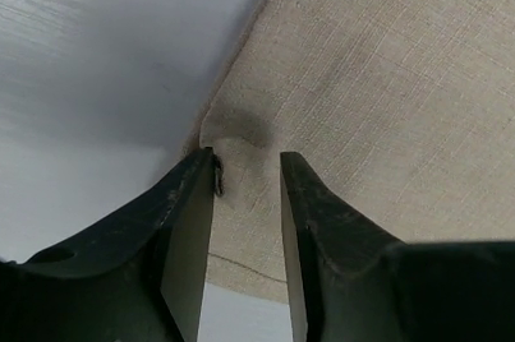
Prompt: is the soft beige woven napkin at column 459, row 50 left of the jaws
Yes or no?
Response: no

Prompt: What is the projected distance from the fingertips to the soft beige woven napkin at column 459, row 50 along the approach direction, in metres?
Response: about 0.029 metres

